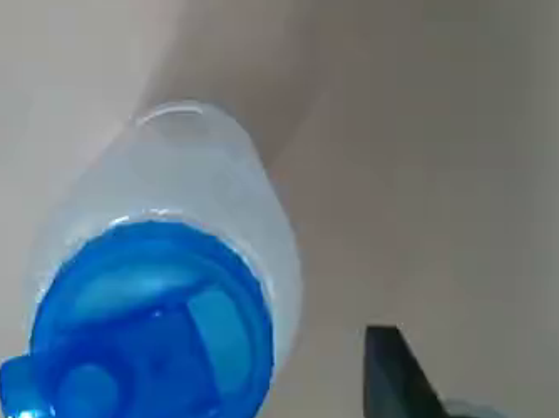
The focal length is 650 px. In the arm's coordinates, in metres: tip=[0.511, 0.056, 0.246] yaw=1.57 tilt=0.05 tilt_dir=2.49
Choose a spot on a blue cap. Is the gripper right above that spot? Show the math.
Blue cap: pixel (146, 346)
Where the gripper would land: (177, 334)
Error right in the picture ≈ -0.007 m
Error up in the picture ≈ 0.001 m
Picture right, in the arm's axes = (cos(yaw), sin(yaw)) = (cos(1.57), sin(1.57)) = (0.001, 1.000)
Picture up, in the arm's axes = (-sin(yaw), cos(yaw)) = (-1.000, 0.001)
Move = error right × picture right + error up × picture up = -0.007 × (0.001, 1.000) + 0.001 × (-1.000, 0.001) = (-0.001, -0.007) m
Target = tip + move = (0.511, 0.056) + (-0.001, -0.007) = (0.510, 0.049) m
Length of the move = √((-0.001)² + (-0.007)²) = 0.007 m
Lined up (within 0.02 m)? 0.007 < 0.02, so yes
